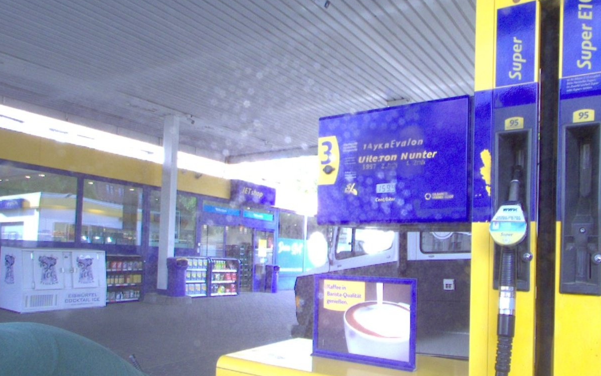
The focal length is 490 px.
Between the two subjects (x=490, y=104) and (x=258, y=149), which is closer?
(x=490, y=104)

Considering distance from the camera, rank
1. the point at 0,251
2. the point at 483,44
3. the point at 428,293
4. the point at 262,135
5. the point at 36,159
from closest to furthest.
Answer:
1. the point at 483,44
2. the point at 428,293
3. the point at 0,251
4. the point at 36,159
5. the point at 262,135

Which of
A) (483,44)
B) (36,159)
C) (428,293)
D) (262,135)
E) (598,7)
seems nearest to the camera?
(598,7)

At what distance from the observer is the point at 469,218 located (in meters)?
1.24

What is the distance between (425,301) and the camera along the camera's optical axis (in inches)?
211

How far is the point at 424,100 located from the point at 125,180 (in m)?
12.1

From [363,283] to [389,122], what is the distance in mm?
4496

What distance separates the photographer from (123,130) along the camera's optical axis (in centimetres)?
1435

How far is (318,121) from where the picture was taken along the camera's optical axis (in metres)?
1.50

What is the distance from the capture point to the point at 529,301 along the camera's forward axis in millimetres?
4696

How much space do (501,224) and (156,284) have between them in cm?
1277

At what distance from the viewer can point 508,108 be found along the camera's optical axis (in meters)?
1.19

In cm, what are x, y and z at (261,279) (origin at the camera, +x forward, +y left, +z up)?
(1675, 134, -306)

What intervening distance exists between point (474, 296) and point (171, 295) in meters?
8.66

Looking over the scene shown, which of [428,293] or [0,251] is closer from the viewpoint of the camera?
[428,293]

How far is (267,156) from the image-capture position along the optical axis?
1696 centimetres

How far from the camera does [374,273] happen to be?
558cm

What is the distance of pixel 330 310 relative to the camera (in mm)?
5989

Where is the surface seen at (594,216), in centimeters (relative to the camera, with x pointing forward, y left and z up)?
(118, -72, -7)

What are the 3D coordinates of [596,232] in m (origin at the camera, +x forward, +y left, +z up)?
(1.15, -0.70, -0.10)

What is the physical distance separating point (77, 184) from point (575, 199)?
13.9m

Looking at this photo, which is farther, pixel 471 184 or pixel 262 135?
pixel 262 135

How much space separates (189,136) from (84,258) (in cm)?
559
